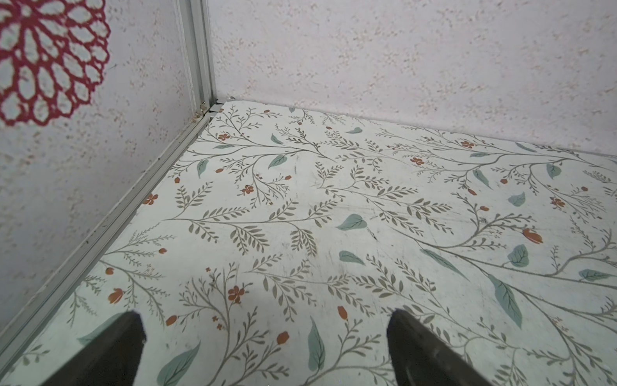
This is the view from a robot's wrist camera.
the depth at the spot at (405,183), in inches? The camera is 13.0 in from the spot at (405,183).
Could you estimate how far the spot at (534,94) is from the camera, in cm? Looks like 39.2 cm.
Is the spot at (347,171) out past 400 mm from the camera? No.
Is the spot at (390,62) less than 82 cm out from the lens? Yes.
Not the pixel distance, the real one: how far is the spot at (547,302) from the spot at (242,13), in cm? It comes to 46.7 cm.
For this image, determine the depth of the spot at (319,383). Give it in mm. It's roughly 185 mm from the lens.
